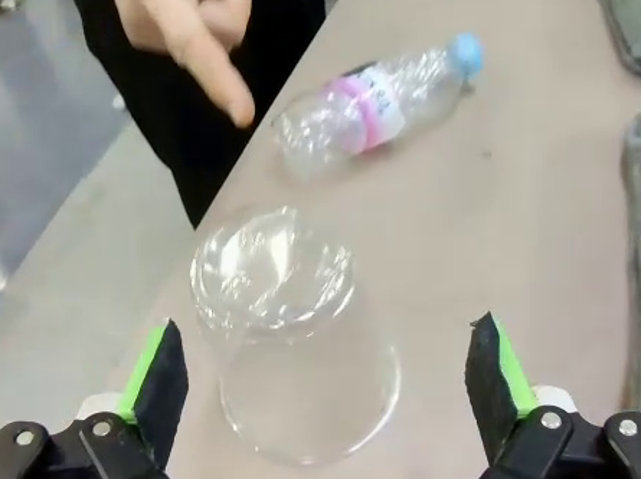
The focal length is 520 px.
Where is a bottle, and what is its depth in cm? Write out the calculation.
Position in the image: (386, 97)
Edge pixels: (365, 66), (399, 136)
Size in the image = √((399 − 365)² + (136 − 66)²) = 78 px
Actual size ≈ 5.2 cm
Distance = focal length × actual size ÷ size in the image = 520 × 5.2 ÷ 78 = 34.7 cm
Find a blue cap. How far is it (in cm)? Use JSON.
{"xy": [467, 53], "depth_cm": 36.7}
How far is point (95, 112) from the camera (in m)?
2.047
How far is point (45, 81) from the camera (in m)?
2.320
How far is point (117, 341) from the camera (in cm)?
130.2
